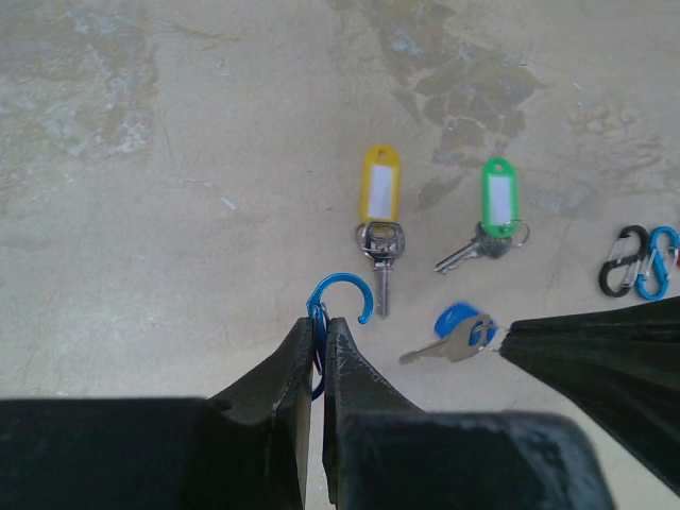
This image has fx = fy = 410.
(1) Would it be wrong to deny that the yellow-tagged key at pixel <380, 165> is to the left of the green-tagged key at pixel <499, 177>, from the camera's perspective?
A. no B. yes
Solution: B
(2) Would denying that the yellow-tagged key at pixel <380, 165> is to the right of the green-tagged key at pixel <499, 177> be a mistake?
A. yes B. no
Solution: B
